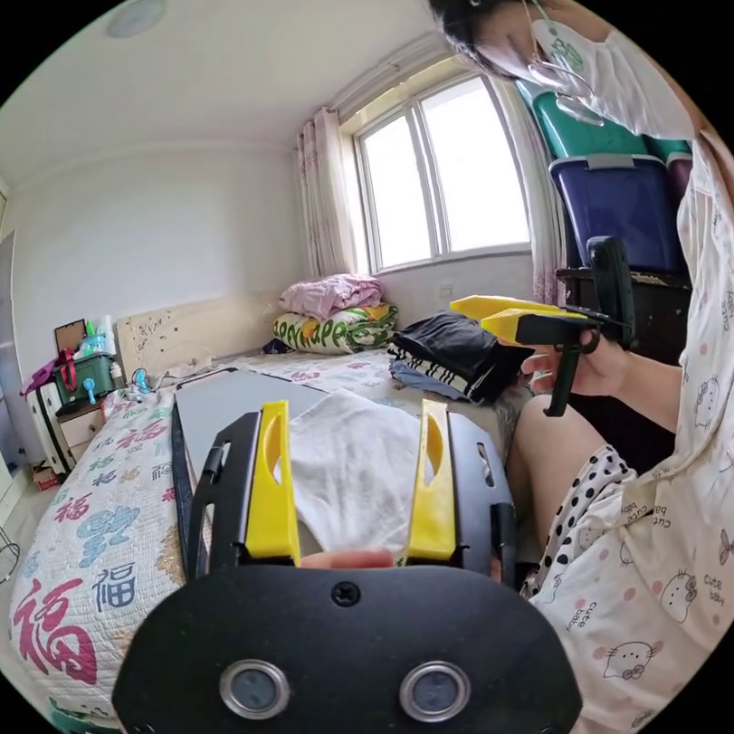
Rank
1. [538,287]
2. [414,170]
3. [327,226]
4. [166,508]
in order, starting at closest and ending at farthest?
[166,508] → [538,287] → [414,170] → [327,226]

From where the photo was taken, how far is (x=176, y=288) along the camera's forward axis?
215.6cm

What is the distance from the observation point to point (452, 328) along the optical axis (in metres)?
0.926

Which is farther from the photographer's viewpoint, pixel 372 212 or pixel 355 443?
pixel 372 212

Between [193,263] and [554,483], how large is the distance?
321.6 centimetres

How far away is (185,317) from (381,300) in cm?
200.8

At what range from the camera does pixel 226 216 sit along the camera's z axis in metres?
2.411

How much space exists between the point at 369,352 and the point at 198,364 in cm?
159.4

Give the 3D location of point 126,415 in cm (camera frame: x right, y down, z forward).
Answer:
(-142.5, 24.8, 106.5)

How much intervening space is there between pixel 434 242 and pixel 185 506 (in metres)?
2.399

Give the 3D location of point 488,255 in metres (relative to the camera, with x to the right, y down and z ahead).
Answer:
(0.849, -0.791, 1.598)

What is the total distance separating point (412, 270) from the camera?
6.777ft

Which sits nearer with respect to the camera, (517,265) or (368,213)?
(517,265)

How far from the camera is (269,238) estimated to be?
2.747m

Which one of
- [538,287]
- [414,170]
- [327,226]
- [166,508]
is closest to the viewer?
[166,508]

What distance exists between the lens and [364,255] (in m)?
2.579

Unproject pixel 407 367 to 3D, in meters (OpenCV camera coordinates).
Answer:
(0.159, -0.001, 0.985)

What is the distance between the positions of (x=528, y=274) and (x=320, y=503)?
173.2 cm

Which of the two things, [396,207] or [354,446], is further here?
[396,207]

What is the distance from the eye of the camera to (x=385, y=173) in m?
2.297

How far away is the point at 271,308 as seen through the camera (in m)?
2.830

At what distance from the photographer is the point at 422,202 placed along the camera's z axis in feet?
6.890

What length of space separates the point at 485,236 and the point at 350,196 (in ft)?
4.828
